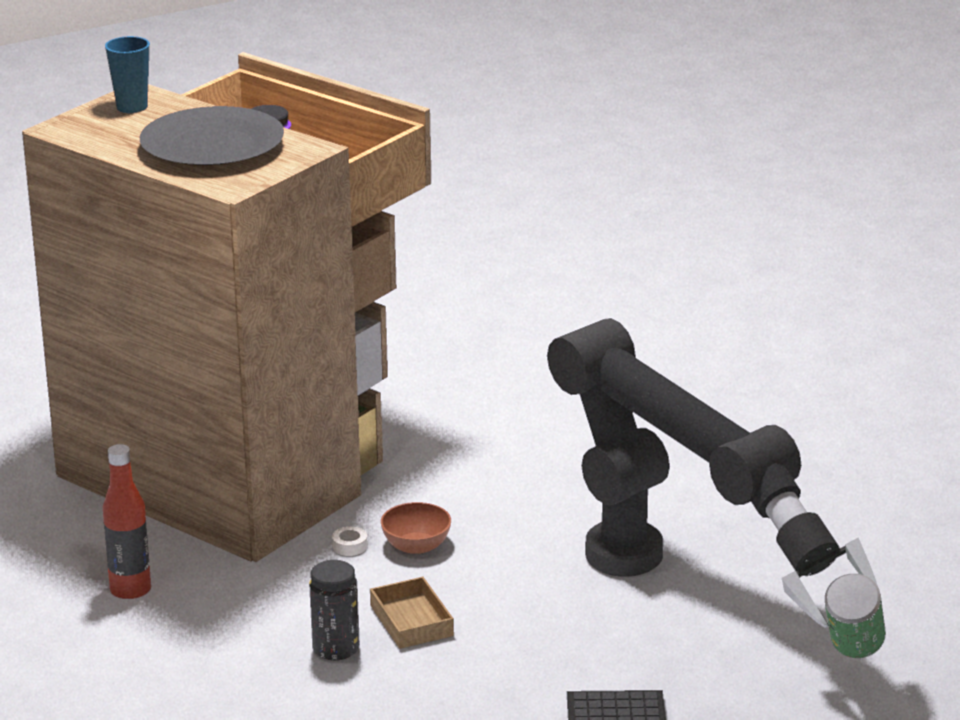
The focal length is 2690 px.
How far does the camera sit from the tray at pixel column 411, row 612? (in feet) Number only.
12.5

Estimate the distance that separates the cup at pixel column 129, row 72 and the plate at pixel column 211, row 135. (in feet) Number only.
0.5

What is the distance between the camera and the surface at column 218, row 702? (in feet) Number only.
11.9

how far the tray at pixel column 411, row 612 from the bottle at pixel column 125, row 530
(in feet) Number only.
1.4

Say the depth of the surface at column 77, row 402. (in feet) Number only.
13.3

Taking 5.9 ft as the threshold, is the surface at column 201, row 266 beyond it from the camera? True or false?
True.

